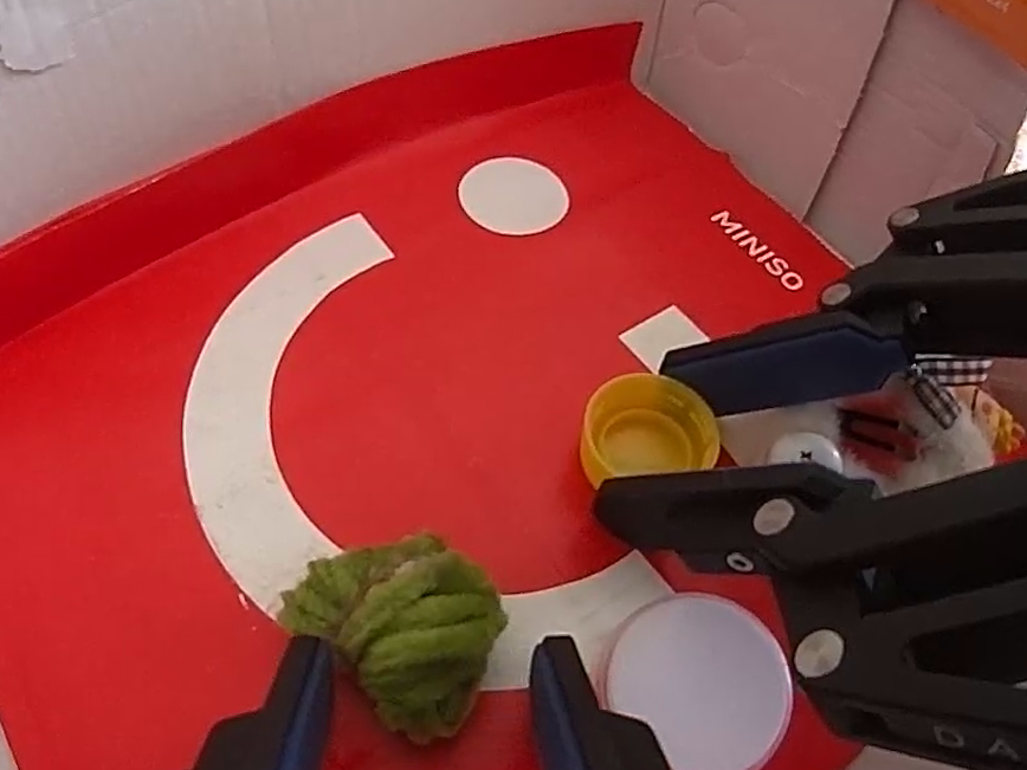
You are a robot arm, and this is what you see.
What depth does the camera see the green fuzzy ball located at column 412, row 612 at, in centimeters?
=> 11.4cm
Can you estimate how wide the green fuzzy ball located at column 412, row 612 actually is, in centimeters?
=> 3.3cm
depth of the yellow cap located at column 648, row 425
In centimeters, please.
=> 15.5cm
